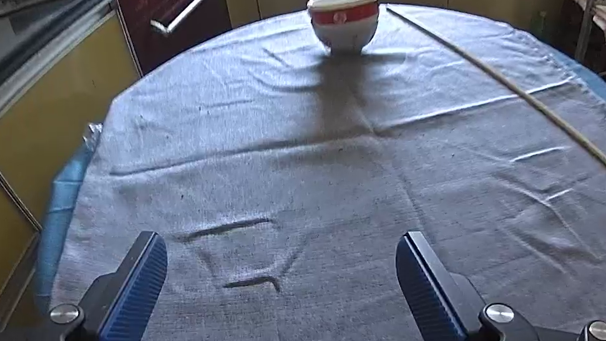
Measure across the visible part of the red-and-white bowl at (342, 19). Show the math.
Real size ≈ 10.6 cm
Opposite edges: (311, 23), (377, 20)
Apparent size = √((377 - 311)² + (23 - 20)²) = 66 px
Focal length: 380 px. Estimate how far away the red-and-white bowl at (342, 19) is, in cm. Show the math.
Distance from the camera = focal length · real size / apparent size = 380 · 10.6 / 66 = 61.0 cm
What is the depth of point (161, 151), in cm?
50.7
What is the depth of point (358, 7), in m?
0.555
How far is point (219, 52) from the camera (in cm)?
70.3
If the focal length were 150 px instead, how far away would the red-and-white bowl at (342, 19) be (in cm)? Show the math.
Distance from the camera = focal length · real size / apparent size = 150 · 10.6 / 66 = 24.1 cm
